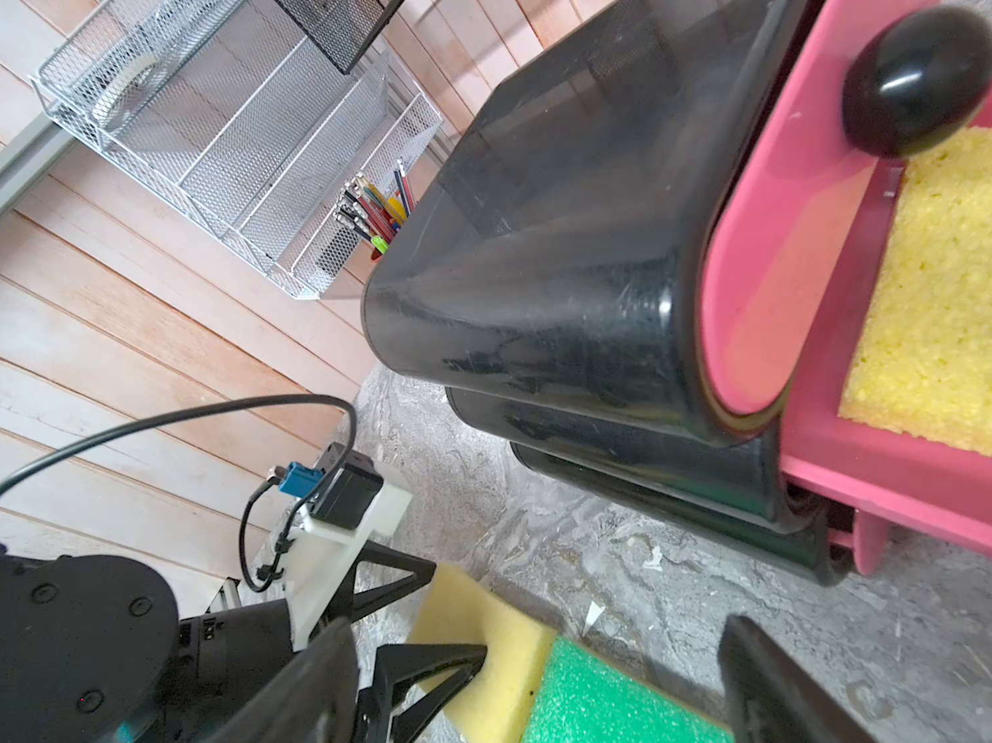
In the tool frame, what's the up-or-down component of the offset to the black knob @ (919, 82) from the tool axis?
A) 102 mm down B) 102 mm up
B)

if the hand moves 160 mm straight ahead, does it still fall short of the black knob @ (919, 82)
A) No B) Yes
A)

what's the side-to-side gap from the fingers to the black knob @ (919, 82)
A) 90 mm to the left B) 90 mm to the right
B)

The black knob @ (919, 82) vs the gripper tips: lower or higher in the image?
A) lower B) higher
B)

